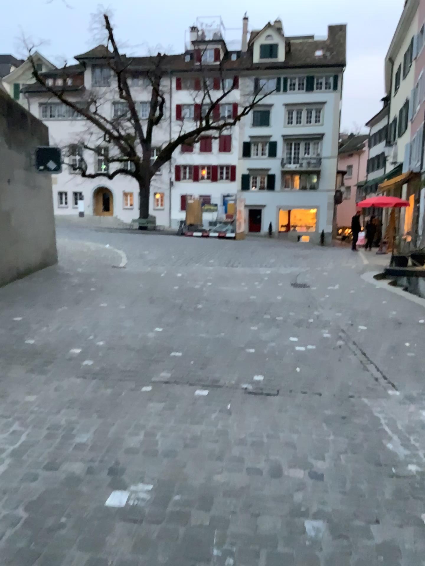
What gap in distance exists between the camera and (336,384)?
153 inches

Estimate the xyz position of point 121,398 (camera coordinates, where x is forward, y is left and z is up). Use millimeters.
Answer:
(3359, 638, -861)

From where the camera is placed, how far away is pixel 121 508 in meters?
2.09

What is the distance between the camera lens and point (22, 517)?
200cm

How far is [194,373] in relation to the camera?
3.98 m

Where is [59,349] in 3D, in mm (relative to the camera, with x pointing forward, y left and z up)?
(4441, 1425, -682)

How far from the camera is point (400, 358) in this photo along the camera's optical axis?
4.69 meters

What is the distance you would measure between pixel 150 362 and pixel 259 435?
1.59 meters

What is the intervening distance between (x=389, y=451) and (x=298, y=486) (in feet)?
2.45

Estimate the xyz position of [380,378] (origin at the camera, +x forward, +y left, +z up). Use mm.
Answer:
(4098, -1464, -878)

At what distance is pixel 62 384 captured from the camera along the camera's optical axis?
140 inches

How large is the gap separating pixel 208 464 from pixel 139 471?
0.36 meters

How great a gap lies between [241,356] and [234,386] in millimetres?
853

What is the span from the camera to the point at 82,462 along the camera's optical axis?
2.45 meters

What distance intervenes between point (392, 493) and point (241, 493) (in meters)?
0.76

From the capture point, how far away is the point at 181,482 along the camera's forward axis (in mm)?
2324

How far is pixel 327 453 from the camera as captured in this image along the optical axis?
8.90 ft
